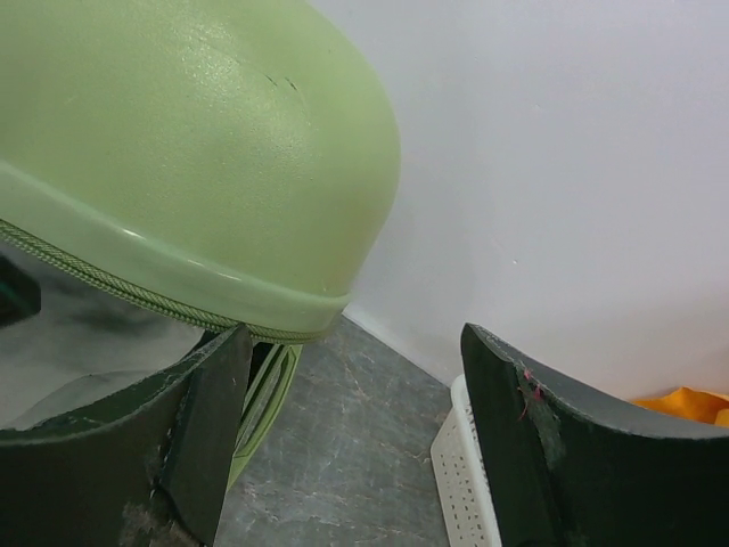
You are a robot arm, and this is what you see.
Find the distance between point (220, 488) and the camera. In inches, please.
The camera is 4.5 in from point (220, 488).
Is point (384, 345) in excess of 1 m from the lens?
No
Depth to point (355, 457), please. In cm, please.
It's about 47.4 cm away.
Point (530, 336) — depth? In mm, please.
About 566 mm from the camera.
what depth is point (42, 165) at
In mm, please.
Estimated at 170 mm.
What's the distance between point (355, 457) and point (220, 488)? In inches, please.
Roughly 15.2 in.
